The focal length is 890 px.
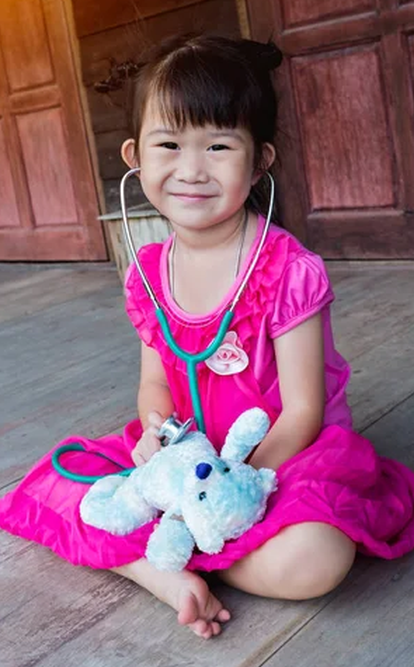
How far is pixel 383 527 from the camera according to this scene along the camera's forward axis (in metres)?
1.18

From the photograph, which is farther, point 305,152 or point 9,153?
point 9,153

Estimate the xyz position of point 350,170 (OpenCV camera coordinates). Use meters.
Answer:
(0.48, -0.54, 2.97)

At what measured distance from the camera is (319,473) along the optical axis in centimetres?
118

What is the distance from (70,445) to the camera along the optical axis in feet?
4.86

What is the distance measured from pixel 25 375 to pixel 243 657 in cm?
151

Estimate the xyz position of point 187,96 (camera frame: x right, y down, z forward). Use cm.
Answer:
(-3, -32, 119)

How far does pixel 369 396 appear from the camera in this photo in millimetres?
1801

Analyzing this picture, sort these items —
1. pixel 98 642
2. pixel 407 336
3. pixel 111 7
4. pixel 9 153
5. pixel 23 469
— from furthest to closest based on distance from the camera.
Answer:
1. pixel 9 153
2. pixel 111 7
3. pixel 407 336
4. pixel 23 469
5. pixel 98 642

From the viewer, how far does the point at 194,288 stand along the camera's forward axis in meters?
1.35

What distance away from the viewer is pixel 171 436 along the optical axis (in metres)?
1.23

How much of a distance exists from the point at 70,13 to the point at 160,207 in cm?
272

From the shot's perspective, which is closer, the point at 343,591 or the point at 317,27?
the point at 343,591

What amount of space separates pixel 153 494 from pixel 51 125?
3129 mm

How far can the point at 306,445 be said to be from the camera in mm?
1267

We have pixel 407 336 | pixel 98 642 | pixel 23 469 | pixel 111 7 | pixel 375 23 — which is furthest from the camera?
pixel 111 7

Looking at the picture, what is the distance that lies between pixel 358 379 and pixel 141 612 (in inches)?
34.7

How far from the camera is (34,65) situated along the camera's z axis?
3.94 m

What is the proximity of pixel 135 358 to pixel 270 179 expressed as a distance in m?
1.18

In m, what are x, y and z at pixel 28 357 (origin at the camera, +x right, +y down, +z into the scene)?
(-0.52, 0.07, 2.63)

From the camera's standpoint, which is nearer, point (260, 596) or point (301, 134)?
point (260, 596)

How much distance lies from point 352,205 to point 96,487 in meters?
1.95

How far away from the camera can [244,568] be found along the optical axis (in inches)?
45.0
